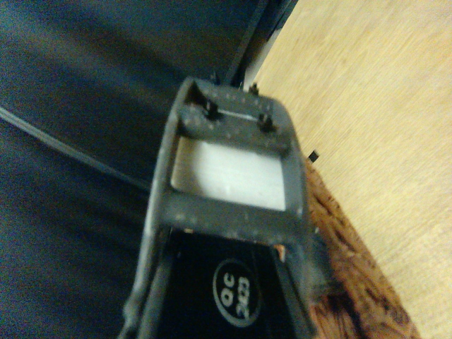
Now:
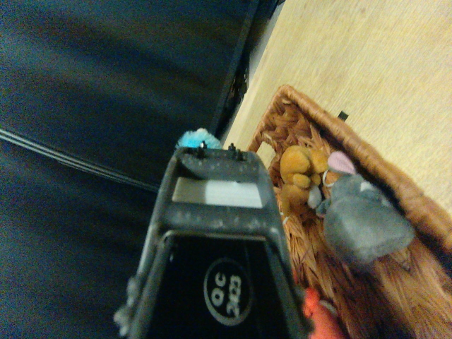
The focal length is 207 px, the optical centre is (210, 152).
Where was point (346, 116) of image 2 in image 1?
[316, 156]
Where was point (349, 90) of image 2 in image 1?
[323, 133]
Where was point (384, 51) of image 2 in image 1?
[356, 104]
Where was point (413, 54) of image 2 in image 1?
[379, 114]
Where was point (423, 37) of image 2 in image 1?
[390, 101]
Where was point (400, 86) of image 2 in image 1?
[364, 141]
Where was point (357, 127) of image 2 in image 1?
[324, 169]
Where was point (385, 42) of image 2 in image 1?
[358, 97]
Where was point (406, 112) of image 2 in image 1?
[365, 166]
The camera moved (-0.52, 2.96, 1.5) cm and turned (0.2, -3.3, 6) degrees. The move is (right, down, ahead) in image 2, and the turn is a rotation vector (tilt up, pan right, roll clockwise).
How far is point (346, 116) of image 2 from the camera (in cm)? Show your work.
Match in image 1: (316, 156)
Lens distortion: small
With the camera's turn undone = (316, 156) rotated by (-0.2, 3.3, -6) degrees = (331, 145)
Disparity in y = 145 − 116 = 29 px
Pixels from centre = 145 − 152 = -7 px
Depth = (focal length × move down − pixels from centre × move ahead) / disparity = (207 × 2.96 − (-7) × 1.5) / 29 = (612.72 − (-10.5)) / 29 = 623.22 / 29 = 21.5 cm
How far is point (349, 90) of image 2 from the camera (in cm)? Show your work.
Match in image 1: (323, 133)
Lens distortion: small
With the camera's turn undone = (323, 133) rotated by (-0.2, 3.3, -6) degrees = (336, 120)
Disparity in y = 120 − 90 = 30 px
Pixels from centre = 120 − 152 = -32 px
Depth = (focal length × move down − pixels from centre × move ahead) / disparity = (207 × 2.96 − (-32) × 1.5) / 30 = (612.72 − (-48)) / 30 = 660.72 / 30 = 22.0 cm
